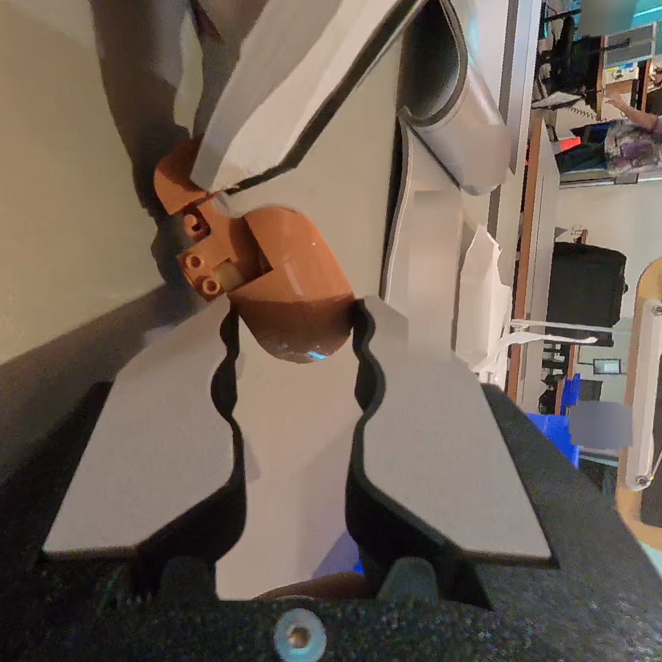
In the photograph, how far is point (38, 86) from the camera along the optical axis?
96 mm

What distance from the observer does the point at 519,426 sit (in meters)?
0.086

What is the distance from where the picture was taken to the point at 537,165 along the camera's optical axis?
5.290 ft

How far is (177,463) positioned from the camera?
72 mm

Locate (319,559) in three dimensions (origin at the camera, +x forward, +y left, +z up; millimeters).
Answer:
(228, 7, -120)

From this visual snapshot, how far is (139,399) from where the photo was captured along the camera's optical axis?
0.085 metres

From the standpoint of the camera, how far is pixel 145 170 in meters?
0.122

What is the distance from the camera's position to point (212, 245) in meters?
0.121

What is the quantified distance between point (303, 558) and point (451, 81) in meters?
0.280

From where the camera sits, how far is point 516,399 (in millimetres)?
1667

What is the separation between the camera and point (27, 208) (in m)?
0.096

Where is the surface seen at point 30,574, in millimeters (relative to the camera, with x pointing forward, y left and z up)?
(55, 40, -33)

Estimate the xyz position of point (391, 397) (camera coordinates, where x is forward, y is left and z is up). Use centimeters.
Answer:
(9.1, -1.2, -1.4)
